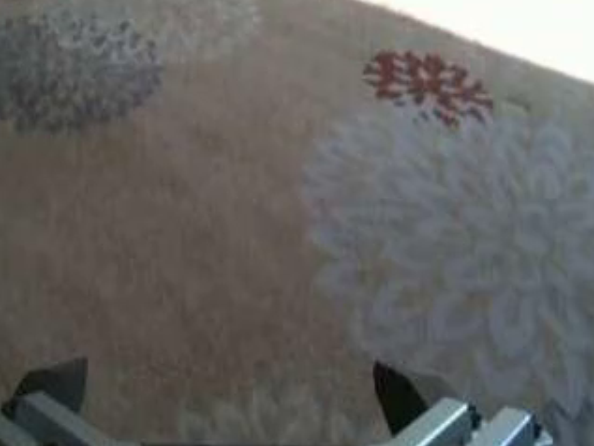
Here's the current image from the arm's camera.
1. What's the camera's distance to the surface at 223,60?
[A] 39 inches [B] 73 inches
[A]
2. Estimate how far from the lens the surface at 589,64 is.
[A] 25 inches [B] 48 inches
[B]
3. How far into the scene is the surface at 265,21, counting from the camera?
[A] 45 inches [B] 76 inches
[A]
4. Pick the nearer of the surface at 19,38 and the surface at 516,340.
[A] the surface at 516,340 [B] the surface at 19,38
[A]
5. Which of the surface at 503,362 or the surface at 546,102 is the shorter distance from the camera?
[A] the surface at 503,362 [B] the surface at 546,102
[A]
